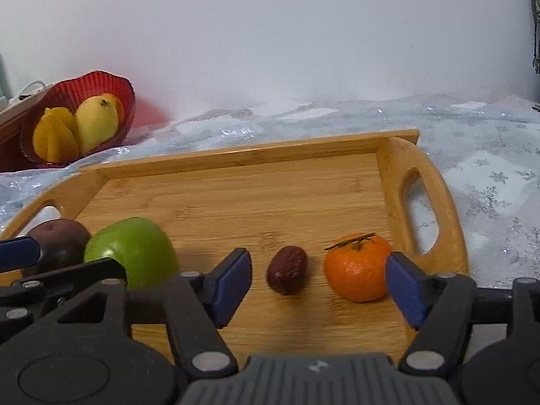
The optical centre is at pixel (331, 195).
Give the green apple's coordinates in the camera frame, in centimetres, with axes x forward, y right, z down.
(17.9, -10.0, 4.1)
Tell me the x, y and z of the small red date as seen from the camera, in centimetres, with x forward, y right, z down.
(20.2, -1.9, 5.6)
